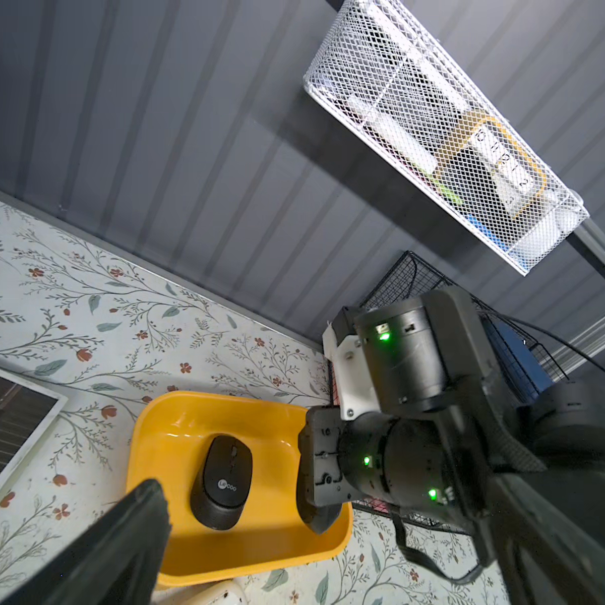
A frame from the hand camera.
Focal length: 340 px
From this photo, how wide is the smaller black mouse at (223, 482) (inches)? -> approximately 2.2 in
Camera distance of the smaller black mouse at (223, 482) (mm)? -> approximately 360 mm
